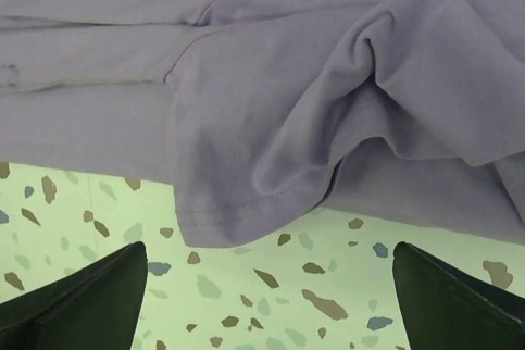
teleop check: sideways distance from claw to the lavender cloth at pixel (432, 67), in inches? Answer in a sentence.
Taken left-right from the claw, the lavender cloth at pixel (432, 67) is located 2.4 in to the right.

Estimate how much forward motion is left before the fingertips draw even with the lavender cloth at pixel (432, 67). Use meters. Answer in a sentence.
The forward distance from the fingertips along the gripper's axis to the lavender cloth at pixel (432, 67) is 0.060 m.

